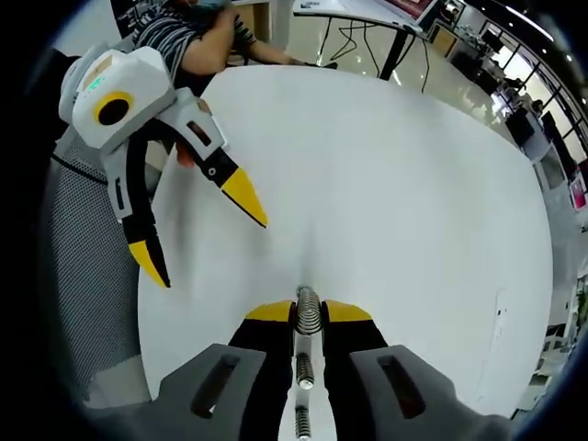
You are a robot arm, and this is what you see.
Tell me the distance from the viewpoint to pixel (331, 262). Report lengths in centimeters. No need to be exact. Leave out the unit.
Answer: 20
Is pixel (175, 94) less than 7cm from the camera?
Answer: no
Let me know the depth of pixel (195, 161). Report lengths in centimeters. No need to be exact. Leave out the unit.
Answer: 13
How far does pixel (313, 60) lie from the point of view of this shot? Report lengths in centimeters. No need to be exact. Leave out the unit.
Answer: 143
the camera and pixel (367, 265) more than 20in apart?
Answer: no
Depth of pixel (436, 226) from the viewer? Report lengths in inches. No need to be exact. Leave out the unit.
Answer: 9
